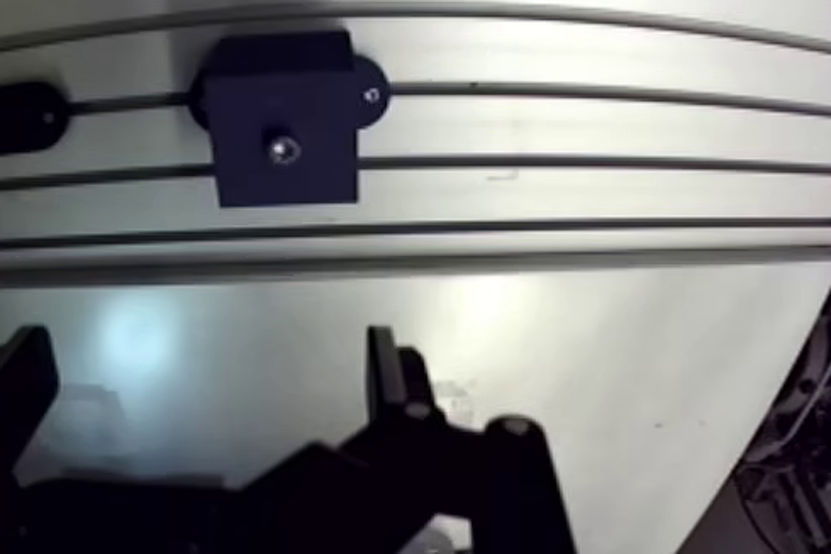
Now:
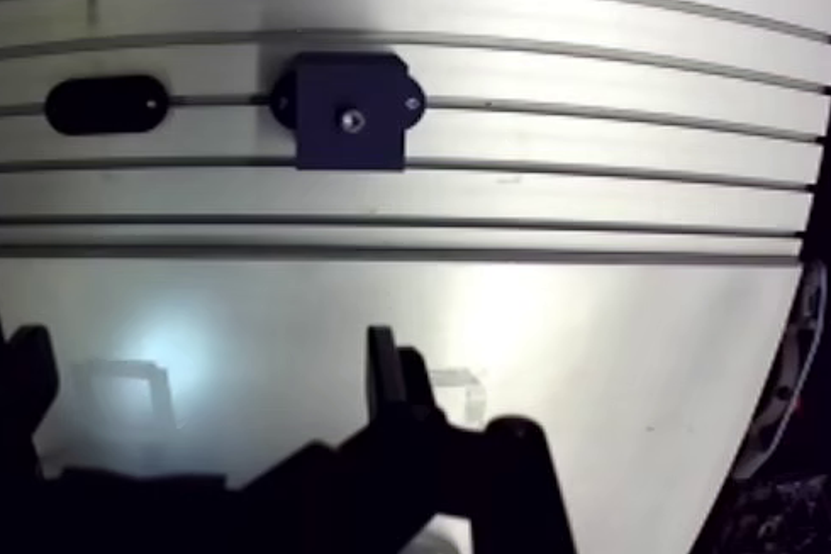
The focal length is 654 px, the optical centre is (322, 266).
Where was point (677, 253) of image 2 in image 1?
[700, 248]
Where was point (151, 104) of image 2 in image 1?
[48, 117]
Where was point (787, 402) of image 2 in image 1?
[811, 394]
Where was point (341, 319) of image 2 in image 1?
[310, 335]
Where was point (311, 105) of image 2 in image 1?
[228, 131]
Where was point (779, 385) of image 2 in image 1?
[802, 378]
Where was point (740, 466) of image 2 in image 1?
[752, 452]
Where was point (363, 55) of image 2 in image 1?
[304, 37]
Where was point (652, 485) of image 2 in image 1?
[657, 474]
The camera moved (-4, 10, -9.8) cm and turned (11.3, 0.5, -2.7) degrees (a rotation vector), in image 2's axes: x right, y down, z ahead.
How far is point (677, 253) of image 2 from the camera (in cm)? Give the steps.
Same point in image 1: (700, 248)
Lens distortion: too large to triangulate
Depth by eye ~ 54.0 cm
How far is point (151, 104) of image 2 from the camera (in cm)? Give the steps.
Same point in image 1: (48, 117)
Lens distortion: too large to triangulate
Depth by eye ~ 48.3 cm
